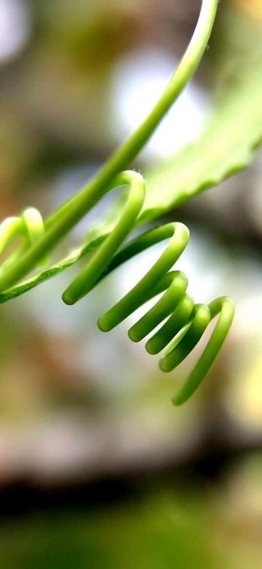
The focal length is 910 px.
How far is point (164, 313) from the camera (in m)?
0.102
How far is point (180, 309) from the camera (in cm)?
10.2
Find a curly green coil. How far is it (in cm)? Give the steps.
Position in the image: (149, 287)
Opposite edges: (115, 179), (204, 376)
Span in pixels = √((204 − 115)² + (376 − 179)²) = 216 px
Real span ≈ 2.4 cm
Depth = focal length × real span / span in pixels = 910 × 2.4 / 216 = 10.1 cm
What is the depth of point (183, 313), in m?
0.102
